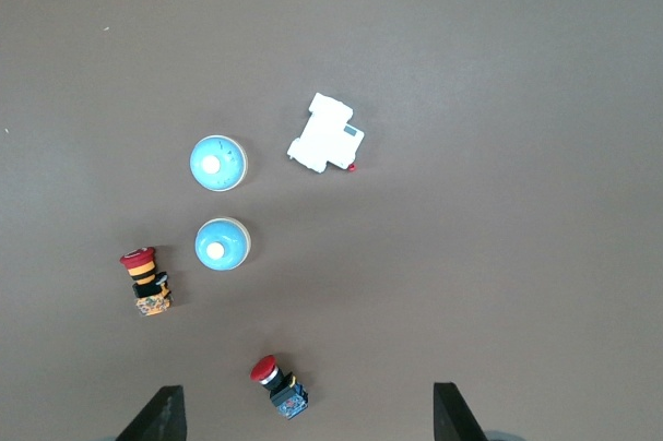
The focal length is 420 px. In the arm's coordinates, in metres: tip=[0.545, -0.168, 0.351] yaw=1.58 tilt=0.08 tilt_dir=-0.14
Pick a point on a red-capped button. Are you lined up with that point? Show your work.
Red-capped button: pixel (264, 367)
Going straight down, the gripper lands at: (328, 229)
Gap right in the image ~ -0.082 m
Gap up in the image ~ -0.170 m
Image right, in the arm's axes = (cos(yaw), sin(yaw)) = (cos(1.58), sin(1.58)) = (-0.009, 1.000)
Image up, in the arm's axes = (-sin(yaw), cos(yaw)) = (-1.000, -0.009)
Move = gap right * image right + gap up * image up = -0.082 * (-0.009, 1.000) + (-0.170) * (-1.000, -0.009) = (0.171, -0.080) m
Target = tip + move = (0.545, -0.168) + (0.171, -0.080) = (0.716, -0.248) m
Distance to move = sqrt(0.171**2 + (-0.080)**2) = 0.189 m
Lined up (within 0.02 m)? 0.189 >= 0.02, so no
